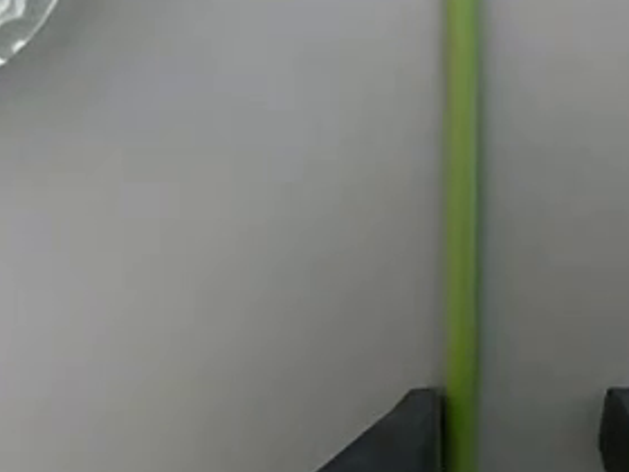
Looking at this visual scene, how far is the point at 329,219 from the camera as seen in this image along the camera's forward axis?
0.101 meters

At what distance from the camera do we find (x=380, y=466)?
0.077 meters

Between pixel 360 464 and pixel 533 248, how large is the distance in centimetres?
3.9

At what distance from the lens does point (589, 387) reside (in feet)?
0.320

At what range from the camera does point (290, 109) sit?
10.0 cm

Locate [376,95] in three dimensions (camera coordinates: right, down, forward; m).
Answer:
(0.009, -0.018, 0.099)

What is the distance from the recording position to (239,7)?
0.100 meters

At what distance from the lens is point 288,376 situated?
103mm

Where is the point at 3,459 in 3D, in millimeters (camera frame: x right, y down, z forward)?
(-43, 32, 109)

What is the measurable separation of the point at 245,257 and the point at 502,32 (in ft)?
0.149

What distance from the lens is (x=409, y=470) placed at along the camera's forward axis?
0.248 feet

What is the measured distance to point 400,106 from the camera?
9.8 cm

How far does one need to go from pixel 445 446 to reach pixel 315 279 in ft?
0.100

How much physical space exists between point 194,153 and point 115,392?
35 millimetres

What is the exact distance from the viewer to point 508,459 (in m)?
0.100

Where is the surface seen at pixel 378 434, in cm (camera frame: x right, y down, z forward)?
(0.8, 2.4, 8.6)
